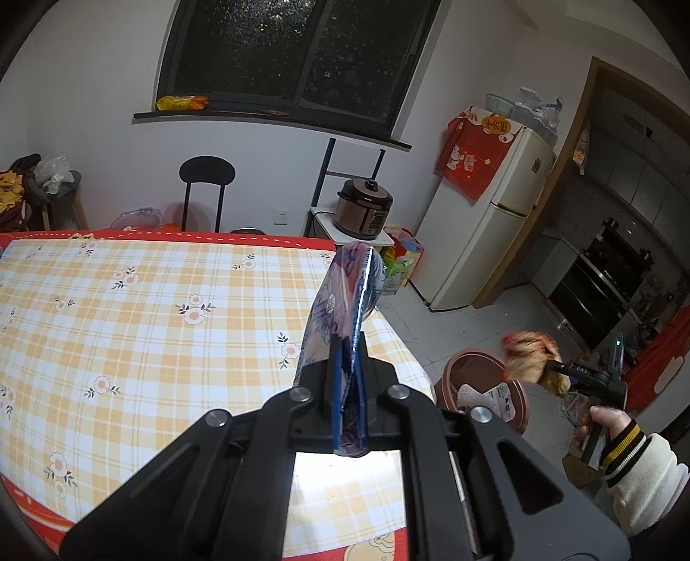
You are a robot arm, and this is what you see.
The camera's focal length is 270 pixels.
When the spot at pixel (188, 246) and the spot at pixel (411, 269) are compared by camera distance, the farther is the spot at pixel (411, 269).
Measured from the camera, the closer of the spot at pixel (399, 216) and the spot at pixel (340, 162) is the spot at pixel (340, 162).
The camera depth at the spot at pixel (204, 96) is 95 cm.
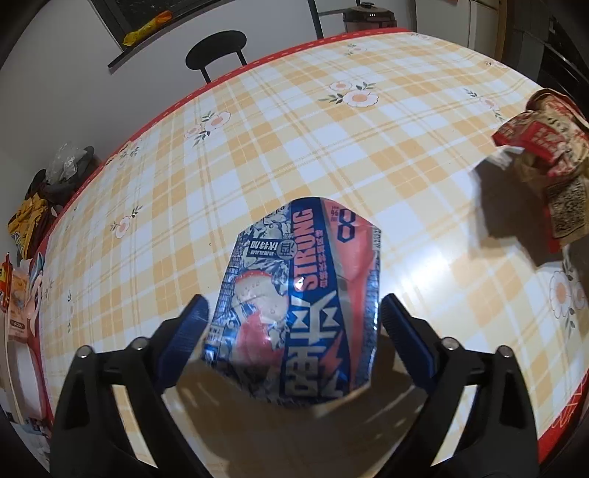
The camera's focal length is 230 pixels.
When the spot at pixel (473, 345) and the spot at pixel (184, 206) are compared by camera distance, the farther is the spot at pixel (184, 206).
Measured from the camera, the closer of the spot at pixel (279, 62) and the spot at pixel (290, 128) is the spot at pixel (290, 128).
The camera depth at the spot at pixel (463, 175) is 14 cm.
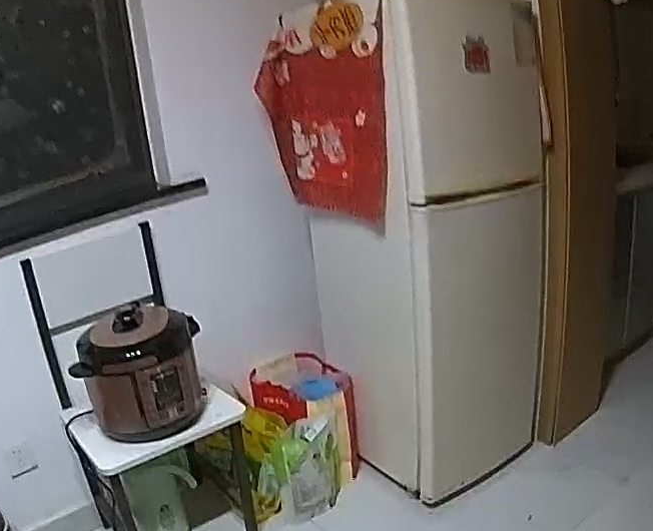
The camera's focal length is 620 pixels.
When the spot at pixel (289, 471) and the spot at pixel (316, 378) are compared by camera distance, the farther is the spot at pixel (316, 378).
The camera depth at the spot at pixel (204, 117) is 168 cm.
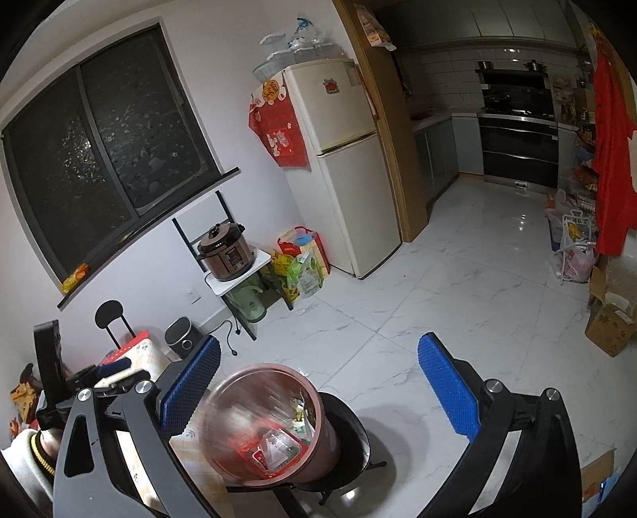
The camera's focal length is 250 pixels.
The camera depth at the spot at pixel (478, 254) is 142 cm.
